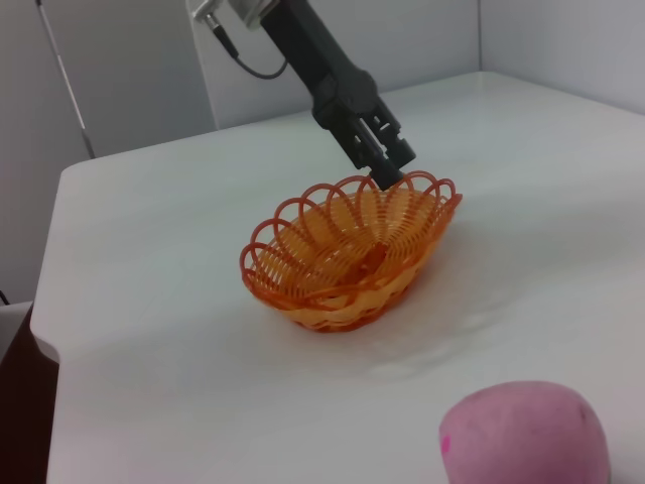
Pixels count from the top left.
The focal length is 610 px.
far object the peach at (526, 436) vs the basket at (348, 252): basket
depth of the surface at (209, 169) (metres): 0.666
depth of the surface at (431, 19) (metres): 0.808
